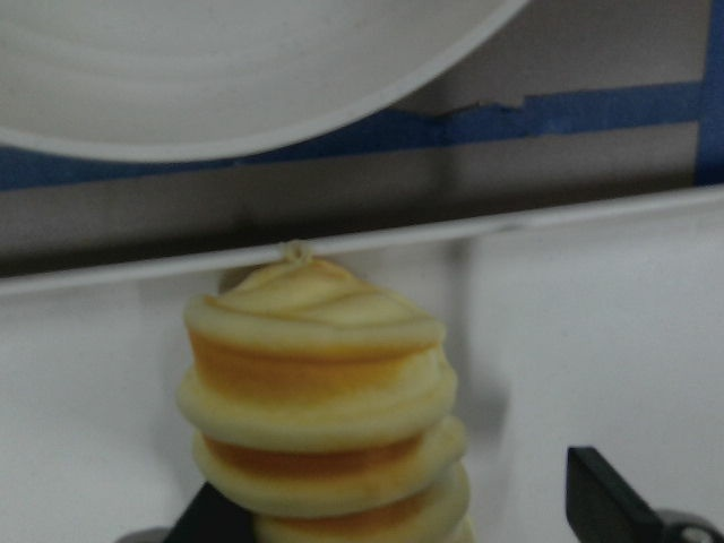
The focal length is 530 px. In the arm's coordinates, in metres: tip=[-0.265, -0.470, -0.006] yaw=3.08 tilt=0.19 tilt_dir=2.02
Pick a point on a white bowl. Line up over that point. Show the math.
White bowl: pixel (114, 79)
Spot straight below the gripper: (403, 460)
Error right in the image ~ -0.062 m
Error up in the image ~ 0.108 m
Image right, in the arm's axes = (cos(yaw), sin(yaw)) = (cos(3.08), sin(3.08)) = (-0.998, 0.062)
Image up, in the arm's axes = (-sin(yaw), cos(yaw)) = (-0.062, -0.998)
Move = error right * image right + error up * image up = -0.062 * (-0.998, 0.062) + 0.108 * (-0.062, -0.998) = (0.055, -0.112) m
Goal = tip + move = (-0.265, -0.470) + (0.055, -0.112) = (-0.210, -0.582) m
Length of the move = sqrt(0.055**2 + (-0.112)**2) = 0.125 m
Lined up to begin with (within 0.02 m)? 0.125 >= 0.02, so no
